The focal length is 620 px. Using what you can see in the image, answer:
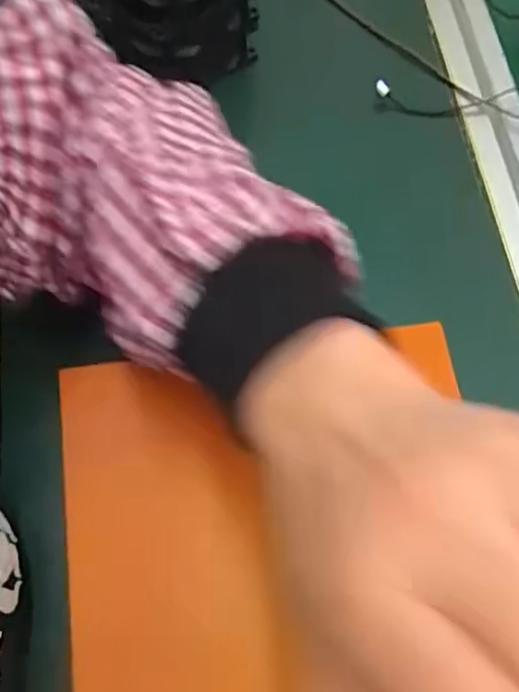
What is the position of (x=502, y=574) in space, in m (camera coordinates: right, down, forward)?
(0.042, 0.039, 0.100)

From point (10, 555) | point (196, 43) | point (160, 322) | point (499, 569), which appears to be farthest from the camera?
point (196, 43)

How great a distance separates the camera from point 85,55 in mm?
272

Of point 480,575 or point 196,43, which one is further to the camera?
point 196,43

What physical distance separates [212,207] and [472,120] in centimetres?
27.6

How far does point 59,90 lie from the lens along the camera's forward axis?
252 millimetres

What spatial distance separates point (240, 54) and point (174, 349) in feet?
0.922

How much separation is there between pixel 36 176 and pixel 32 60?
0.138 feet

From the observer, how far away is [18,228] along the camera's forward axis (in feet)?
0.839

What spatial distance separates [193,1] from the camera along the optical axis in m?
0.383

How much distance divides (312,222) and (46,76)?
0.118 meters

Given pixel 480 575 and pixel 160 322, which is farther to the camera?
pixel 160 322

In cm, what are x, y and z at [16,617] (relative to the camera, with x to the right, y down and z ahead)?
(-10.4, 11.7, 25.5)

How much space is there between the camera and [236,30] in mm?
411

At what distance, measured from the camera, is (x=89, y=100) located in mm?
267

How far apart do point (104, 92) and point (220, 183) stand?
0.070 meters

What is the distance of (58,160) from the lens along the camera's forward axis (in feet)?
0.866

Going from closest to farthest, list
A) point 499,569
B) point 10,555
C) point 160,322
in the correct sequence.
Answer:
1. point 499,569
2. point 160,322
3. point 10,555

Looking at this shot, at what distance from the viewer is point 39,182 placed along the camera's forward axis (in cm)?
25.6

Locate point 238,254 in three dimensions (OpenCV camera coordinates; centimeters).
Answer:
(-0.7, -2.9, 21.3)

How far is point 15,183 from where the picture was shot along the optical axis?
0.252 metres
